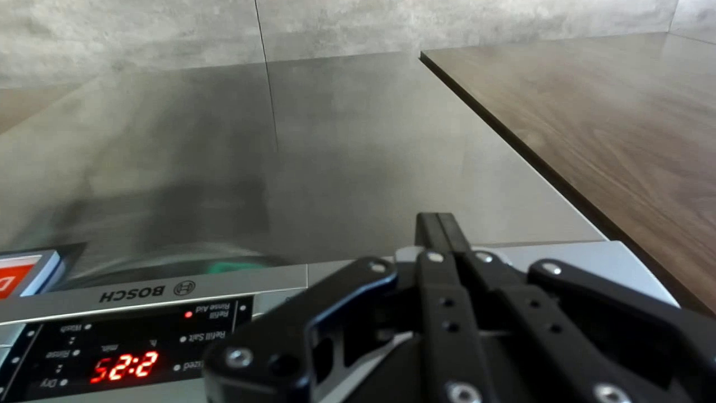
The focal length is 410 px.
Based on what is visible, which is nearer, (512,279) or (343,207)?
(512,279)

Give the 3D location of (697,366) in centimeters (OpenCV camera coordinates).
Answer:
(7.1, 3.5, 8.7)

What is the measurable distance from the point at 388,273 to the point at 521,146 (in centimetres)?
35.4

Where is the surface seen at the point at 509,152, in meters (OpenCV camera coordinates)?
(0.149, -0.050, 0.412)

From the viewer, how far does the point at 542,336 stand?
86 millimetres

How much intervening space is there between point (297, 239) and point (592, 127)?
35.5 cm

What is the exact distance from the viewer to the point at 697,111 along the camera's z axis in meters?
0.480

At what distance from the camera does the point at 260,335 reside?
0.301 feet

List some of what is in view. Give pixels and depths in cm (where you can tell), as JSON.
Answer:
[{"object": "silver band", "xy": [268, 280]}, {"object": "brown wood panel", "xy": [603, 123], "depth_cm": 46.1}, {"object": "black control strip", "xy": [129, 324], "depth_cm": 21.7}]

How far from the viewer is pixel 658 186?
13.34 inches

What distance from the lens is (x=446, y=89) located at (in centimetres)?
62.0

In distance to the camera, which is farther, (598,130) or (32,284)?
(598,130)

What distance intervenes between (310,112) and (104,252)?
1.085 ft

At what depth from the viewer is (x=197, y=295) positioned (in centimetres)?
22.9

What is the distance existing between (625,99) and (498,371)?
1.867ft

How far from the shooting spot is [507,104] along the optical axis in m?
0.536

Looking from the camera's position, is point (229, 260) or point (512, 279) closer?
point (512, 279)

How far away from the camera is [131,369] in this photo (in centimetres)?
19.8
